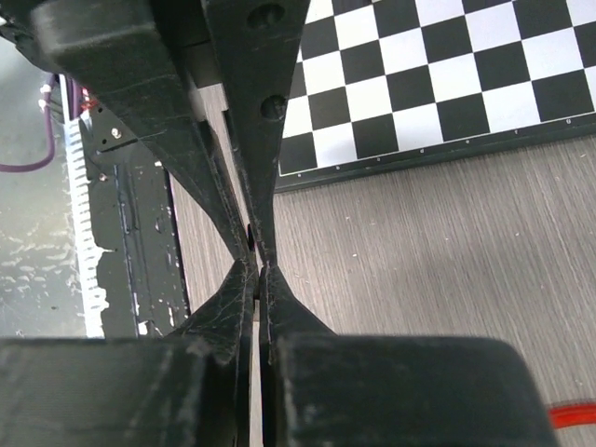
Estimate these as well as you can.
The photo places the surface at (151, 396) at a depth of 3.1 cm.
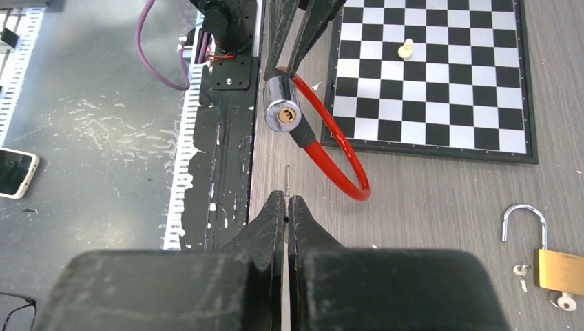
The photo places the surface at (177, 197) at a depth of 48.1 cm.
